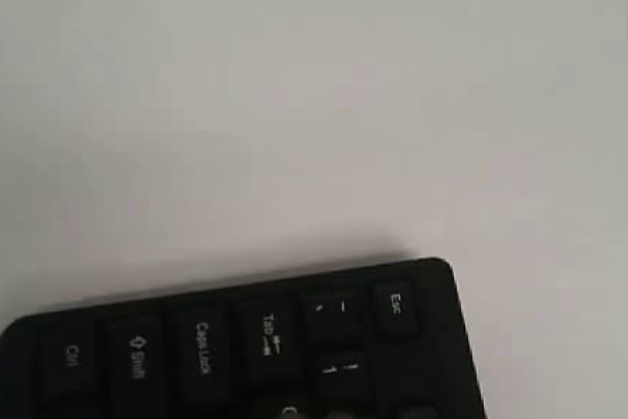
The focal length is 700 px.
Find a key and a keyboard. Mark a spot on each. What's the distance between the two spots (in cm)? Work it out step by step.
Key: at (202, 330), depth ≈ 20.2 cm
Keyboard: at (130, 408), depth ≈ 19.5 cm
Offset across the image ≈ 2.9 cm
Depth offset = 20.2 − 19.5 = 0.7 cm
Total distance = √(offset across the image² + depth offset²) = √(2.9² + 0.7²) = 3.0 cm
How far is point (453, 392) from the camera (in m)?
0.196
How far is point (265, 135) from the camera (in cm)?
24.3
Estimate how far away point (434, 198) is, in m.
0.236
